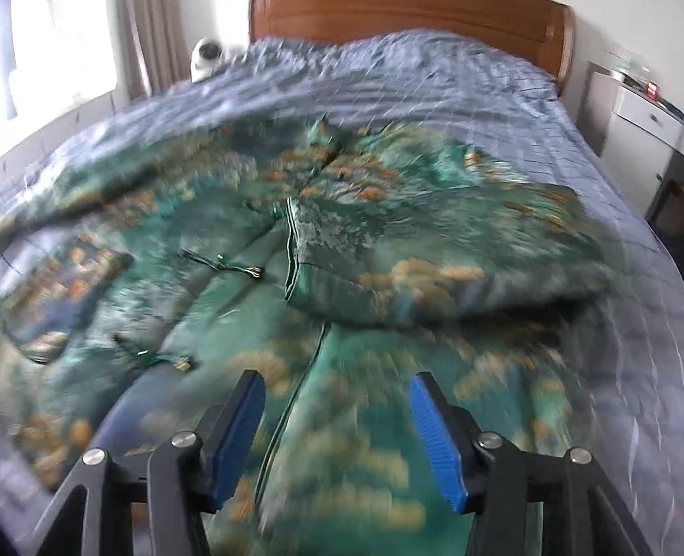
Operator: Under 10 centimetres from the camera, point (234, 284)? Reply YES or NO.
Robot: NO
Operator: What depth would a depth sensor at the camera report for point (63, 343)? Report lengths in cm. Number only.
Robot: 18.1
Operator: how far away is point (505, 157) from the camera in this shot
Report lengths in cm. Number only.
Robot: 46.9
Operator: point (518, 98) vs point (540, 319), which is further away
Robot: point (518, 98)
Operator: I need to know: is point (344, 157) nearer the camera than point (463, 40) is? Reply YES or NO.
Robot: YES
Operator: Distance, point (463, 40) to point (63, 343)? Report lengths in cm. Number only.
Robot: 162.2
Operator: Point (344, 157) is how far from point (505, 157)? Report lengths in cm. Number only.
Robot: 27.8
